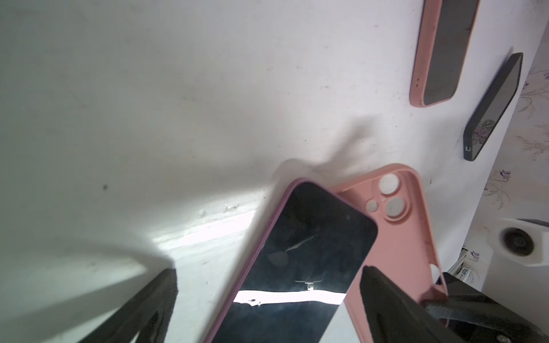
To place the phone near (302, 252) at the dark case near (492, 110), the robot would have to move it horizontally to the right in the image.
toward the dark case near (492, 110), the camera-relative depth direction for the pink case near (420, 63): farther
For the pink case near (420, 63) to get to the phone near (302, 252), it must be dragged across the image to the left.
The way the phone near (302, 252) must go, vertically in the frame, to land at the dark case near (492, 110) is up.
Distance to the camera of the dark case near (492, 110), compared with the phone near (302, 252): farther.
